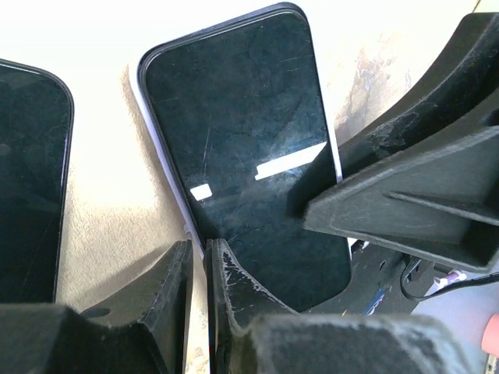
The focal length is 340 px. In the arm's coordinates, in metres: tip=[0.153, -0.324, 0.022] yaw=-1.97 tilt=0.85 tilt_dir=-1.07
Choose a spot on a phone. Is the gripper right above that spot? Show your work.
Phone: at (242, 148)
Going straight down, the gripper lands at: (201, 246)
Error right in the image ~ 0.015 m
Error up in the image ~ 0.043 m
Image right, in the arm's axes = (cos(yaw), sin(yaw)) = (cos(-1.97), sin(-1.97)) = (-0.389, -0.921)
Image up, in the arm's axes = (-sin(yaw), cos(yaw)) = (0.921, -0.389)
Move = error right * image right + error up * image up = 0.015 * (-0.389, -0.921) + 0.043 * (0.921, -0.389) = (0.034, -0.031) m
Goal = tip + move = (0.153, -0.324) + (0.034, -0.031) = (0.187, -0.355) m
Length of the move = sqrt(0.034**2 + (-0.031)**2) = 0.046 m
Lined up (within 0.02 m)? 0.046 >= 0.02, so no
